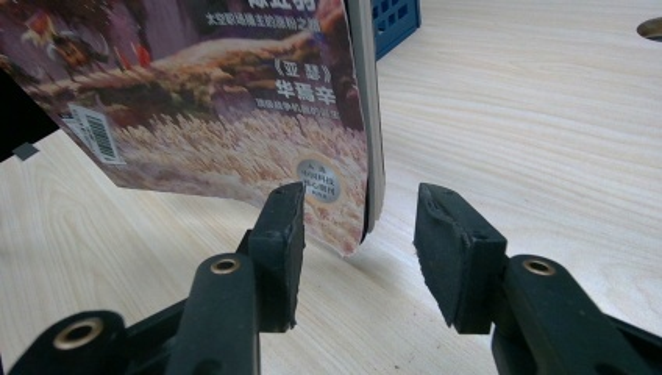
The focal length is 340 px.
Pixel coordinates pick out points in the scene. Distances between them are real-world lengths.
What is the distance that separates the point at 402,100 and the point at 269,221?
0.26m

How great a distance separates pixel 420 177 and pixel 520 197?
2.49 inches

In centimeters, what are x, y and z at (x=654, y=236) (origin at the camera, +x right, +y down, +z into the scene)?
(16.7, 2.5, 17.3)

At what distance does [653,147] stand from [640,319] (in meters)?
0.12

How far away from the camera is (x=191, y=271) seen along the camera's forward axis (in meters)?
0.23

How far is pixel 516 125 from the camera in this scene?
9.91 inches

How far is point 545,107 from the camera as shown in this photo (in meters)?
0.26

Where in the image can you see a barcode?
[97,135]

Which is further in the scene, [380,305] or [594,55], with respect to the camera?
[594,55]

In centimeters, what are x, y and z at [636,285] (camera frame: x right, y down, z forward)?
(14.5, 4.7, 16.0)

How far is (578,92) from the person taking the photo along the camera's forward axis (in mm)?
261

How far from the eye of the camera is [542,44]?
0.32 metres

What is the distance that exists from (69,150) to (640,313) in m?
0.51

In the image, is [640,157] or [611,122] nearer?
[640,157]

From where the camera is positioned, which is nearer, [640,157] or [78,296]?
[640,157]

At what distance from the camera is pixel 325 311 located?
18.7 centimetres

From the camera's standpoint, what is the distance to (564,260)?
0.18 metres

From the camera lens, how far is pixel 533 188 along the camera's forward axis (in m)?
0.21
